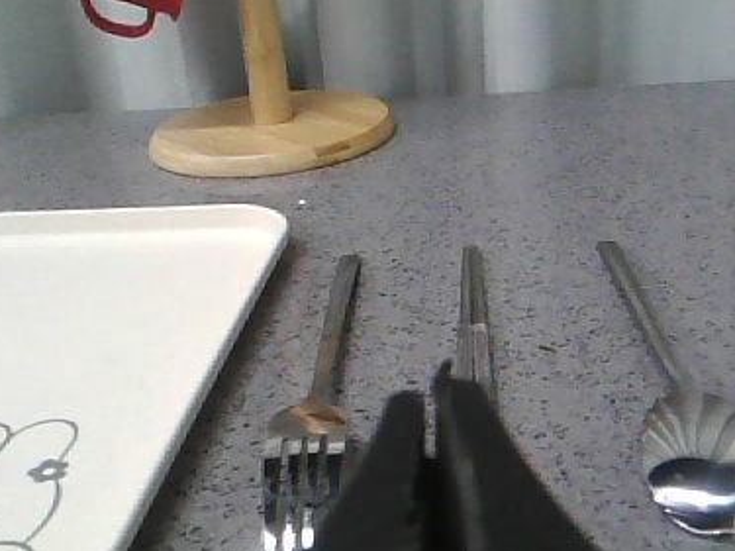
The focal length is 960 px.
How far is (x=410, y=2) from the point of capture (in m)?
0.655

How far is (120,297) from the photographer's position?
1.340 feet

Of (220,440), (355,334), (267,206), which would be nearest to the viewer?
(220,440)

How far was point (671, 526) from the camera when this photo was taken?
10.08 inches

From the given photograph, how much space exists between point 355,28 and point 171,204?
22.1 centimetres

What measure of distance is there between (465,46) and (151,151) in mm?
232

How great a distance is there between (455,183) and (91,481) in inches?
10.47

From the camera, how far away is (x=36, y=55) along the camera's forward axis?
70.6 cm

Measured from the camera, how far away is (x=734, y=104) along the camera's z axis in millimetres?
588

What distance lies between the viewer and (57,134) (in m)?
0.644

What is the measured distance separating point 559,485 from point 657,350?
0.258 ft

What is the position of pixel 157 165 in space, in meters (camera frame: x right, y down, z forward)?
(-0.122, -0.064, 0.568)

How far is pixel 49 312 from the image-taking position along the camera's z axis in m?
0.401

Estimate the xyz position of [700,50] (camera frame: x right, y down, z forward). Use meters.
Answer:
(0.229, -0.154, 0.643)

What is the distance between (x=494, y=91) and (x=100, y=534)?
480 mm

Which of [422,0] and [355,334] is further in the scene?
[422,0]

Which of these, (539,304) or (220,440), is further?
(539,304)

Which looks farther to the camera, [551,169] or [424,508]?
[551,169]

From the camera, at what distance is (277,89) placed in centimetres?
58.4

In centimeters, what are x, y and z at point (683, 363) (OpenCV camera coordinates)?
(10.6, 3.0, 32.4)

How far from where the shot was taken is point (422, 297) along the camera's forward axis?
0.388m

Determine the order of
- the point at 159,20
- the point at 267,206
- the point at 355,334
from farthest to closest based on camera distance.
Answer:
the point at 159,20 > the point at 267,206 > the point at 355,334

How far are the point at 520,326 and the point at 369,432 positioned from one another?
0.266 ft
